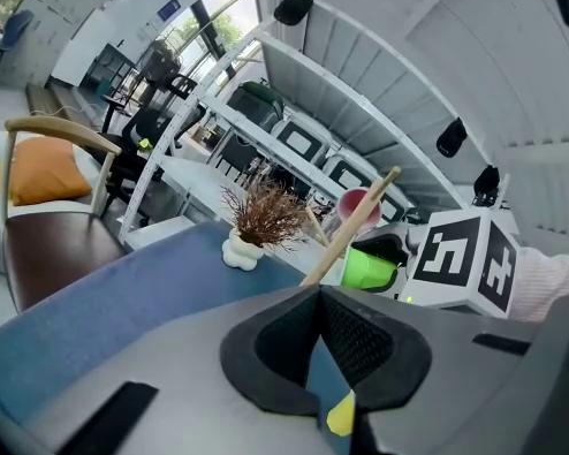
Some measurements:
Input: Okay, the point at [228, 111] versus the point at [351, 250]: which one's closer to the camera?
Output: The point at [351, 250]
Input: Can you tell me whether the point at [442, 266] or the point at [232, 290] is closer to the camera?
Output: The point at [442, 266]
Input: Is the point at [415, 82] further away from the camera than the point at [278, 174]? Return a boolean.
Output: False
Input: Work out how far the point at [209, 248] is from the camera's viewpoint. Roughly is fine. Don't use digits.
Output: Forty-six centimetres
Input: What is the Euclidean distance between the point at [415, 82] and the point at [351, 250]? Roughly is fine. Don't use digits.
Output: One hundred fifteen centimetres
